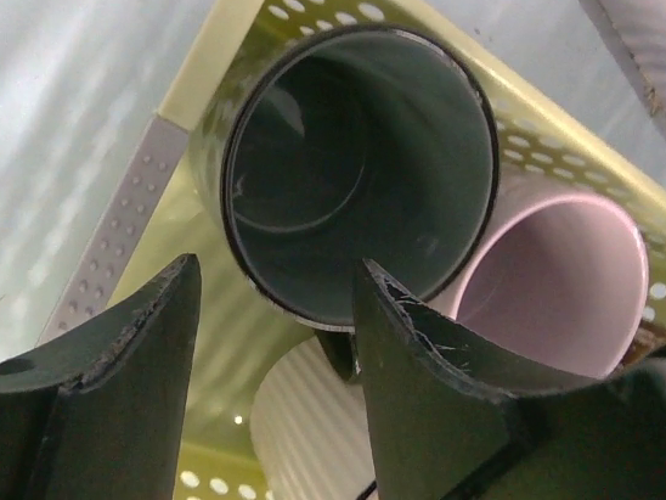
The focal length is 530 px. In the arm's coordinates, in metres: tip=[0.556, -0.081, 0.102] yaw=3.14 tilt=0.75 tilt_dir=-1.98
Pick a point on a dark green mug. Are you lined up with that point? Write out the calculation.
Dark green mug: at (345, 138)
Going straight down, the gripper lands at: (207, 215)
Offset right in the image: about 0.063 m
Offset up in the image: about 0.032 m
Image right, in the arm's axes = (cos(yaw), sin(yaw)) = (cos(3.14), sin(3.14)) = (-1.000, 0.002)
Image up, in the arm's axes = (-sin(yaw), cos(yaw)) = (-0.002, -1.000)
Move = offset right * image right + offset up * image up = 0.063 * (-1.000, 0.002) + 0.032 * (-0.002, -1.000) = (-0.063, -0.032) m
Goal = tip + move = (0.556, -0.081) + (-0.063, -0.032) = (0.493, -0.113) m
Distance to move = sqrt((-0.063)^2 + (-0.032)^2) = 0.071 m
Lined up (within 0.02 m)? 0.071 >= 0.02, so no
